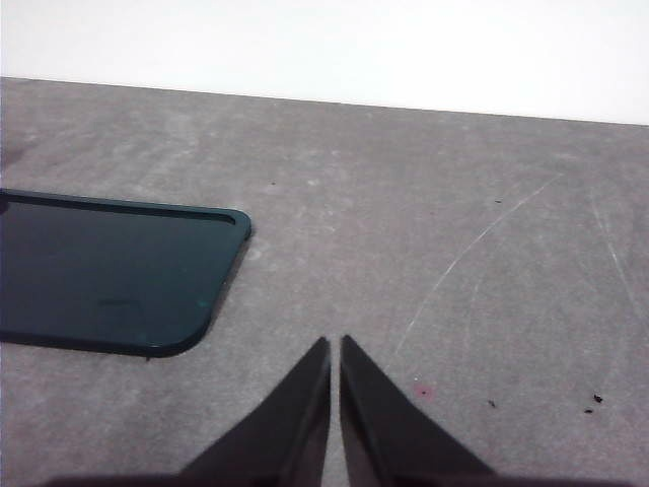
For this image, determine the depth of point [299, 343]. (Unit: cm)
The depth is 28.0 centimeters.
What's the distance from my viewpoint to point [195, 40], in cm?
Its depth is about 66.2 centimeters.
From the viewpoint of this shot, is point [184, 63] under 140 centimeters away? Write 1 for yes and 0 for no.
1
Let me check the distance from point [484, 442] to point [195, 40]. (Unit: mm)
Approximately 644 millimeters.
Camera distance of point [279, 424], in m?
0.080 meters.
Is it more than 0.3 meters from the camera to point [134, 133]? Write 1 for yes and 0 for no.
1
